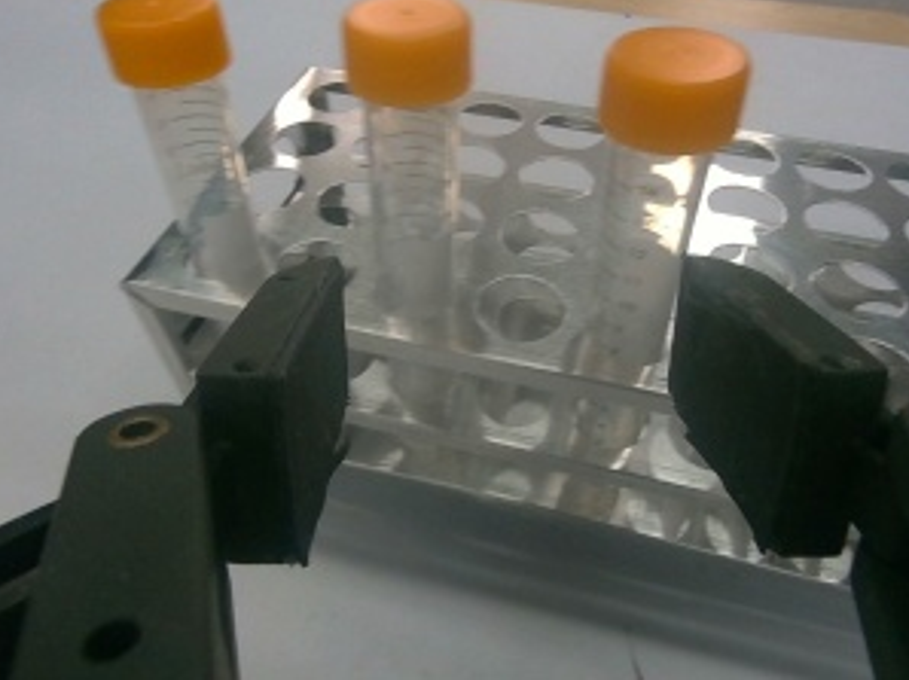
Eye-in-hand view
Which direction should a lid resting on the centrifuge tube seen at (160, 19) be shifted in the image to cover the orange cap seen at (675, 71) instead, right or left? Return JSON.
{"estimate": "right"}
Turning the camera which way, left or right, would succeed in moving the centrifuge tube toward the centre of the frame? Return JSON.
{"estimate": "left"}
With the camera held level facing south, which way from centre lies the orange cap seen at (675, 71), east or west? Return JSON.
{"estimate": "west"}
